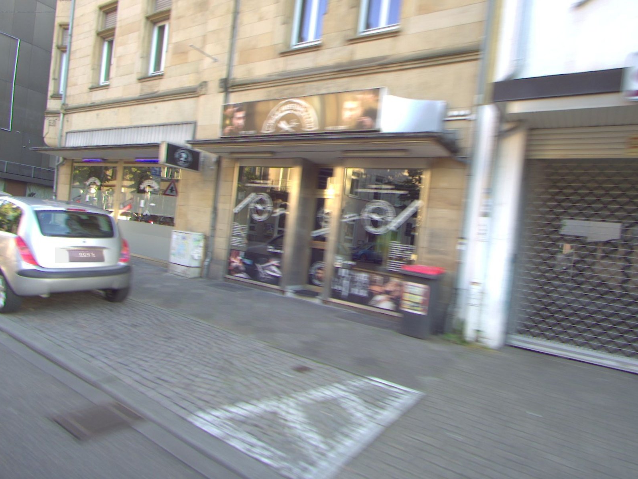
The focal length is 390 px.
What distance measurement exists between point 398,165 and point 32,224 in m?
5.58

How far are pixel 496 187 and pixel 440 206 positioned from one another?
92 cm

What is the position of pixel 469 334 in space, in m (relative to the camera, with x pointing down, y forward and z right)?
(1.41, 5.92, 2.33)

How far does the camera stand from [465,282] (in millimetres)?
6217

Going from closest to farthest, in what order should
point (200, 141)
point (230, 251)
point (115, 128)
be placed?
point (230, 251) → point (200, 141) → point (115, 128)

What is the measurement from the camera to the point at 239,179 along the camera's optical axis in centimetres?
947

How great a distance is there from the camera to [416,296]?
231 inches

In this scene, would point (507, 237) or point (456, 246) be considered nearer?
point (507, 237)

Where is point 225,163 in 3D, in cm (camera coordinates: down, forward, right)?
(-175, 962, -222)

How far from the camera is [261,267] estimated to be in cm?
878

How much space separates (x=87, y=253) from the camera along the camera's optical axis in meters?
5.88

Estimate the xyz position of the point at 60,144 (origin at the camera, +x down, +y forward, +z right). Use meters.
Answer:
(-3.26, 14.75, -9.20)

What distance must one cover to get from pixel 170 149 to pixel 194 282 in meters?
2.94

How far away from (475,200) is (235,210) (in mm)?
5496

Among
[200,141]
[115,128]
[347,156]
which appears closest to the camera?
[347,156]

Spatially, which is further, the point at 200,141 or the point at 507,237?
the point at 200,141

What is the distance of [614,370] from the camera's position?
535 cm

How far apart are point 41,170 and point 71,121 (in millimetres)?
21668

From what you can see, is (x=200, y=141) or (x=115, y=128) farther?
(x=115, y=128)

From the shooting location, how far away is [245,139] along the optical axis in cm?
775

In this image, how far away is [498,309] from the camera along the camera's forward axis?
5.92 m

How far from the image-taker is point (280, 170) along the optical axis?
903 centimetres

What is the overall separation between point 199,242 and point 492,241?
6638mm
